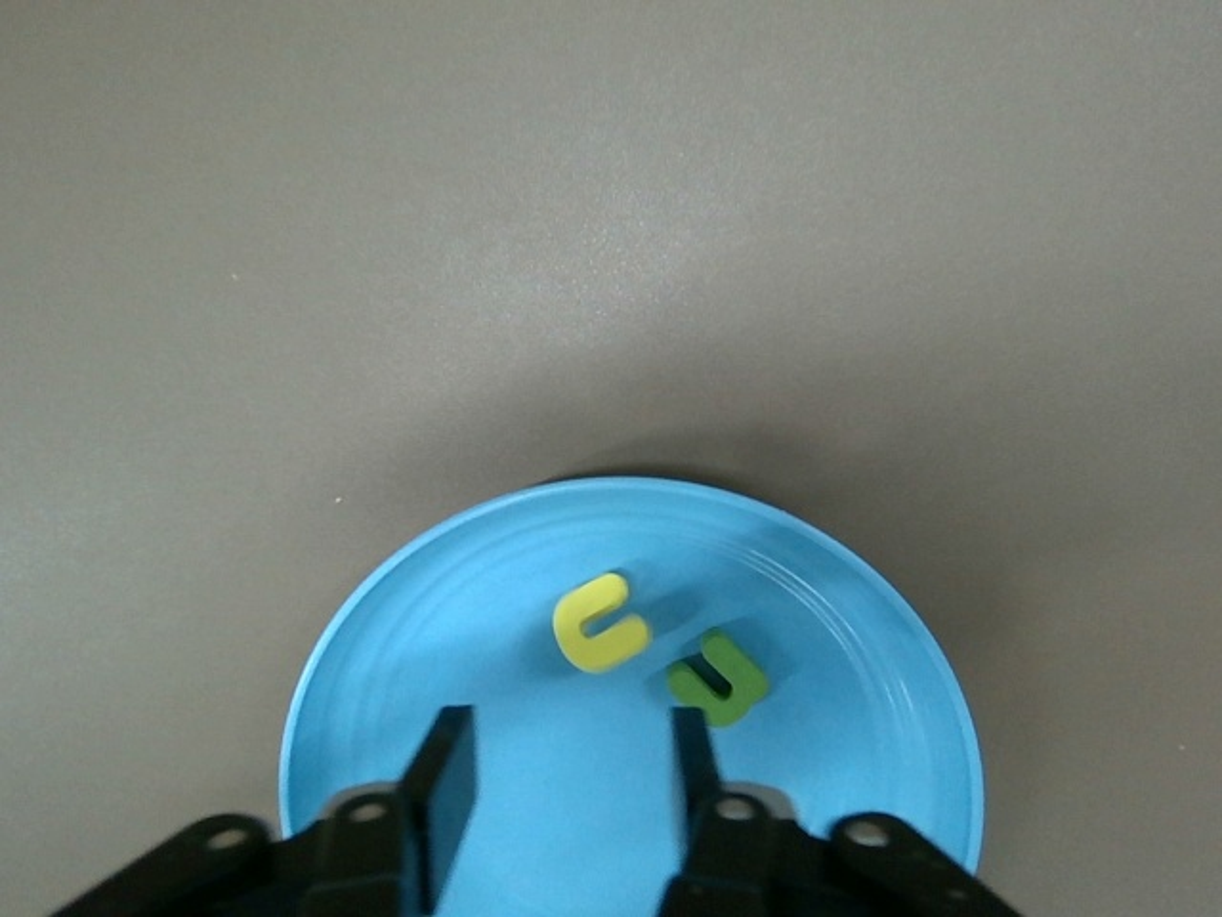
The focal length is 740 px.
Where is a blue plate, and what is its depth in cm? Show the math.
Location: (863, 725)
Opposite edges: (294, 697), (961, 697)
Size in the image = 961 − 294 = 667 px
True size ≈ 18.0 cm
Distance = focal length × true size ÷ size in the image = 740 × 18.0 ÷ 667 = 20.0 cm
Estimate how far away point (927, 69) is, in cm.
19.2
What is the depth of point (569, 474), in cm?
21.4
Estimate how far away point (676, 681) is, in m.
0.212
